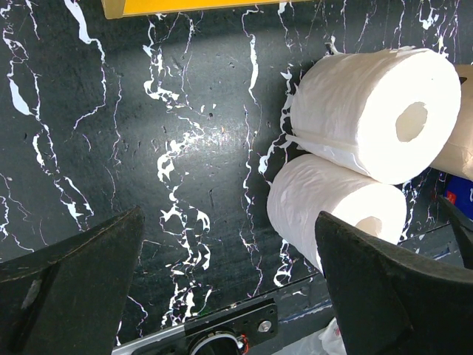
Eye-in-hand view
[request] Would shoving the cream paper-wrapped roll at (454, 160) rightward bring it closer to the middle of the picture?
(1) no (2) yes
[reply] 1
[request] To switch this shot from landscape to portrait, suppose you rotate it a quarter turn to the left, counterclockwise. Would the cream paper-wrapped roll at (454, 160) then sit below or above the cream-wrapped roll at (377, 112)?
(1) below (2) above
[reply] 2
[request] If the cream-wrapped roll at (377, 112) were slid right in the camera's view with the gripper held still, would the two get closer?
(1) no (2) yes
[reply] 1
